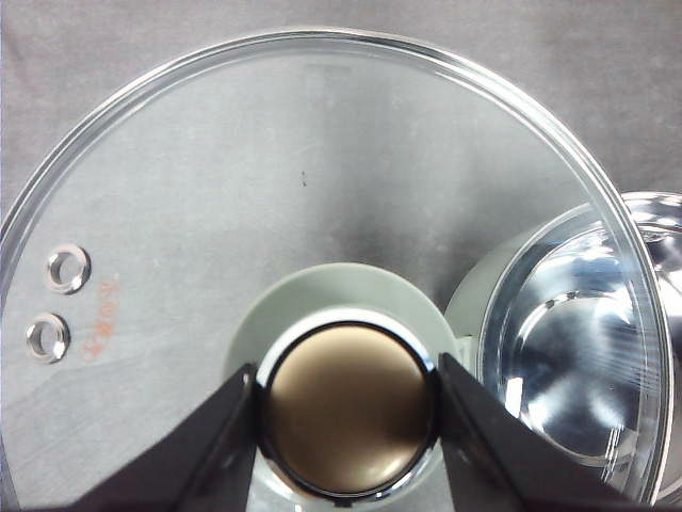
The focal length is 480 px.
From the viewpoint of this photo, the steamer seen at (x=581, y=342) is 15.8 inches away.
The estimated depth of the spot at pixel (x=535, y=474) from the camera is 3.0 inches.
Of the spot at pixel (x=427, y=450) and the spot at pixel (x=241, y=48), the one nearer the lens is the spot at pixel (x=427, y=450).
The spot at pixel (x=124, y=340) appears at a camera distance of 17.2 inches.
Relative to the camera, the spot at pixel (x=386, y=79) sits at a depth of 19.5 inches.
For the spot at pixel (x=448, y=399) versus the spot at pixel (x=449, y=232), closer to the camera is the spot at pixel (x=448, y=399).
